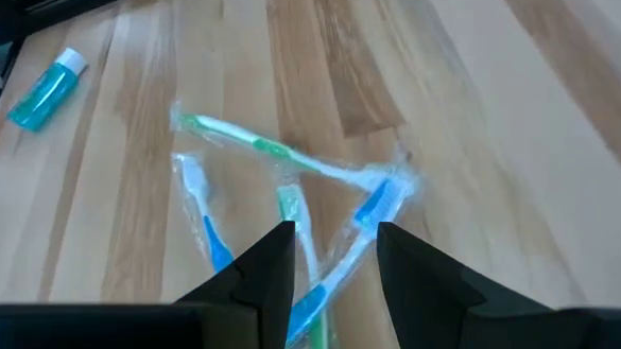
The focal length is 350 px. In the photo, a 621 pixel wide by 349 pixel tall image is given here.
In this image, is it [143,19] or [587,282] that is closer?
[587,282]

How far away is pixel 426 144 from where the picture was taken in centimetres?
20.9

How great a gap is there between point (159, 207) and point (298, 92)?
13.0 cm

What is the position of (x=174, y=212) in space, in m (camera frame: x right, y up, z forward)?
(-0.094, -0.026, 0.235)

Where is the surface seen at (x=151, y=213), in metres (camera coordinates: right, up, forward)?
(-0.113, -0.028, 0.240)

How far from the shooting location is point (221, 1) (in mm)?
343

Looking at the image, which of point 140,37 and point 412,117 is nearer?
point 412,117

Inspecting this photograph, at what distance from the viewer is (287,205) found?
21.3cm

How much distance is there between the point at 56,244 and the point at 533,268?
308mm

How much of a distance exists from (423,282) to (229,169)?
18.7cm

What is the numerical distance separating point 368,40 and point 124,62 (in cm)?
24.4

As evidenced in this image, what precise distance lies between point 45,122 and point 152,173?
0.532 ft

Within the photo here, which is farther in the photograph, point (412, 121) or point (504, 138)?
point (412, 121)

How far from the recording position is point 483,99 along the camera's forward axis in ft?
0.698

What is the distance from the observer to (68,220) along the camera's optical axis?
25.9 cm

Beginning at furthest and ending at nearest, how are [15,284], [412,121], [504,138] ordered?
[15,284] > [412,121] > [504,138]

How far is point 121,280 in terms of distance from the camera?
22.1 cm

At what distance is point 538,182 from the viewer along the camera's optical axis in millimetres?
181

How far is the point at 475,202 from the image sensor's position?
7.30 inches

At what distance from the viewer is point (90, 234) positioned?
0.809 feet

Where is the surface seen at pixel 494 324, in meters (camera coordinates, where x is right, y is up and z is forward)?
(0.027, -0.022, 0.051)

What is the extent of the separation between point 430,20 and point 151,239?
25.3 centimetres

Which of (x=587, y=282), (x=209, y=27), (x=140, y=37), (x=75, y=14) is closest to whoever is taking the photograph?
(x=587, y=282)
